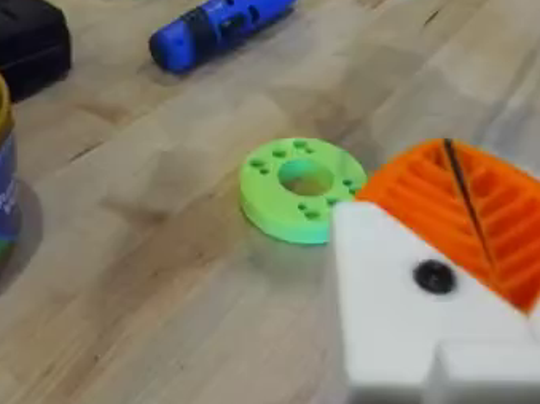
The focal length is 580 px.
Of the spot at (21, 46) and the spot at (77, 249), the spot at (77, 249) is lower.
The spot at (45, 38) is 4.4 centimeters above the tabletop.
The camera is 28.2 centimeters above the tabletop.
